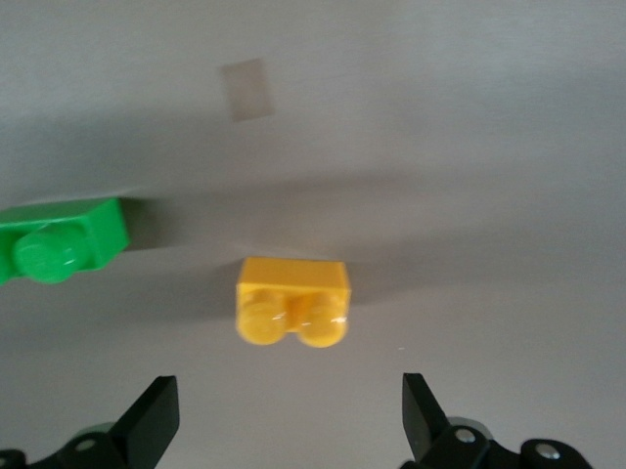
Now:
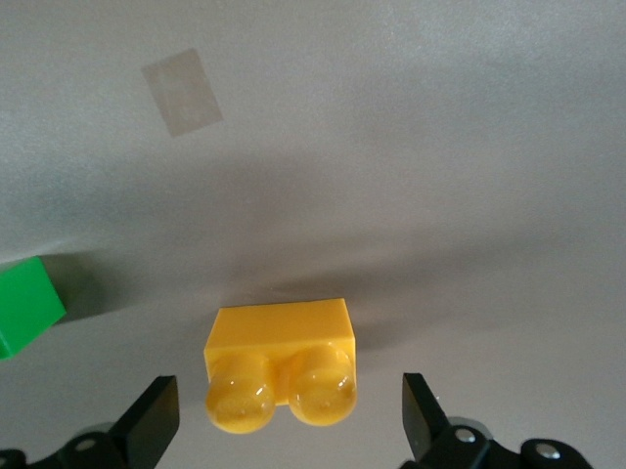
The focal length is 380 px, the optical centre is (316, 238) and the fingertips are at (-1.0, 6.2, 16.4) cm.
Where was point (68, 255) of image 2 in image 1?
[140, 200]
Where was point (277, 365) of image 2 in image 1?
[289, 301]
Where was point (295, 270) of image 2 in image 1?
[309, 235]
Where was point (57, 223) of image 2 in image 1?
[134, 174]
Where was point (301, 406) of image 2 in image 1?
[305, 331]
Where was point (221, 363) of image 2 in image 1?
[248, 295]
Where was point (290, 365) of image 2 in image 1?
[298, 303]
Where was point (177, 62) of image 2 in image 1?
[245, 66]
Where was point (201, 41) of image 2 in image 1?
[267, 53]
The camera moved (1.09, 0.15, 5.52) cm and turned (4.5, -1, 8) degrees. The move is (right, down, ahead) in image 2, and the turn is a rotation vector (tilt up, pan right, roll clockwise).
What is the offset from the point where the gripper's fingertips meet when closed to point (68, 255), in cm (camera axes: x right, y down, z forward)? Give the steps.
Same point in image 1: (140, 200)
Lens distortion: small
Corrected for the turn = (140, 200) rotated by (-4.5, 1, -8) degrees = (147, 254)
Disparity in x = 147 − 68 = 79 px
Pixels from centre = 147 − 316 = -169 px
Depth = (focal length × move right − pixels from centre × move ahead) ÷ disparity = (380 × 1.09 − (-169) × 5.52) ÷ 79 = (414.2 − (-932.88)) ÷ 79 = 1347.08 ÷ 79 = 17.1 cm
Right of the camera = (x − centre x) × depth ÷ focal length = (68 − 316) × 17.1 ÷ 380 = -11.2 cm
Down from the camera = (y − centre y) × depth ÷ focal length = (255 − 238) × 17.1 ÷ 380 = 0.8 cm
Offset = (right, down, depth) − fingertips = (-11.2, 0.8, 17.1) − (-1.0, 6.2, 16.4) = (-10.2, -5.4, 0.7) cm
Would the fingertips close on that exact spot? no
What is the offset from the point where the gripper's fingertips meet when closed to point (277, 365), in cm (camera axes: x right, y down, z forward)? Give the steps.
Same point in image 1: (289, 301)
Lens distortion: small
Corrected for the turn = (289, 301) rotated by (-4.5, 1, -8) degrees = (307, 335)
Disparity in x = 307 − 277 = 30 px
Pixels from centre = 307 − 316 = -9 px
Depth = (focal length × move right − pixels from centre × move ahead) ÷ disparity = (380 × 1.09 − (-9) × 5.52) ÷ 30 = (414.2 − (-49.68)) ÷ 30 = 463.88 ÷ 30 = 15.5 cm
Right of the camera = (x − centre x) × depth ÷ focal length = (277 − 316) × 15.5 ÷ 380 = -1.6 cm
Down from the camera = (y − centre y) × depth ÷ focal length = (365 − 238) × 15.5 ÷ 380 = 5.2 cm
Offset = (right, down, depth) − fingertips = (-1.6, 5.2, 15.5) − (-1.0, 6.2, 16.4) = (-0.6, -1.0, -0.9) cm
Would the fingertips close on that exact spot? maybe
